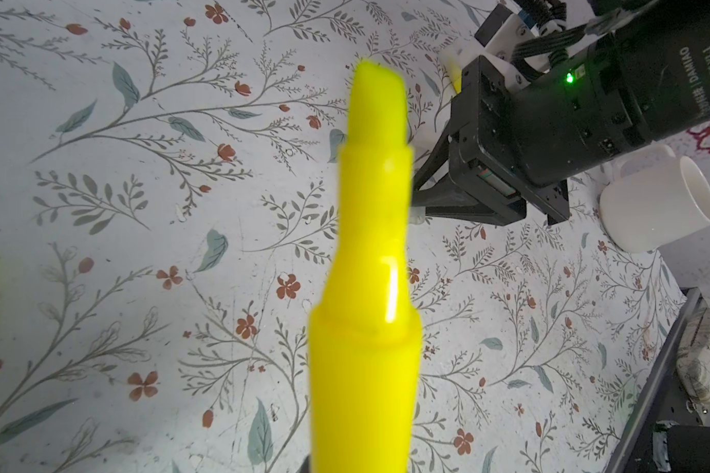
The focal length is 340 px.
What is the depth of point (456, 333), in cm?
27.1
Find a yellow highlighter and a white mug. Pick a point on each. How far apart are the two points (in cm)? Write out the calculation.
Yellow highlighter: at (366, 327), depth ≈ 4.8 cm
White mug: at (657, 205), depth ≈ 40.7 cm
Gap across the image ≈ 36.0 cm
Depth gap = 40.7 - 4.8 = 35.9 cm
Total distance = √(gap across the image² + depth gap²) = √(36.0² + 35.9²) = 50.8 cm
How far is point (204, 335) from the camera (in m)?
0.188
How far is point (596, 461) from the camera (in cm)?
31.3
